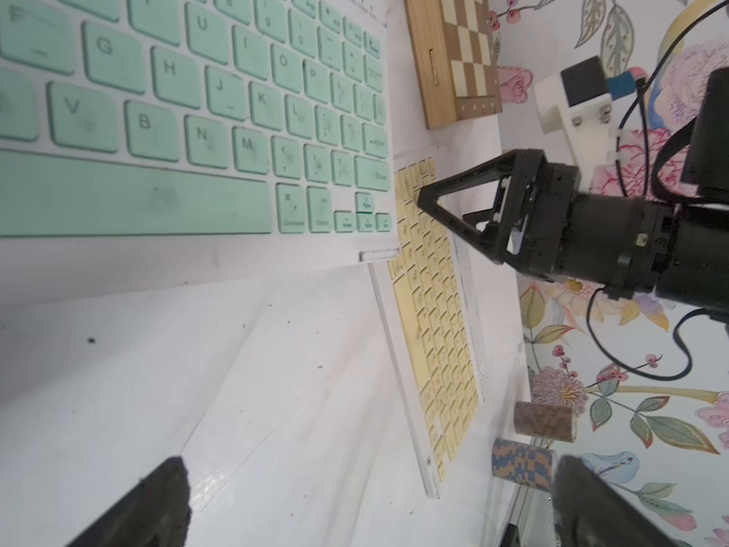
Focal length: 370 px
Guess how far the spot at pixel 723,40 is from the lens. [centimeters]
About 38.6 cm.
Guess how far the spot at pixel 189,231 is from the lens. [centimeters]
About 12.1 cm.
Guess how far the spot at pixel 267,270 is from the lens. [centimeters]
About 14.6 cm.
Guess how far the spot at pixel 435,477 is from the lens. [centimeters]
About 30.2 cm.
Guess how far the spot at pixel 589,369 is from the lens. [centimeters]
About 56.4 cm.
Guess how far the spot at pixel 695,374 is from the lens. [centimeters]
About 48.7 cm.
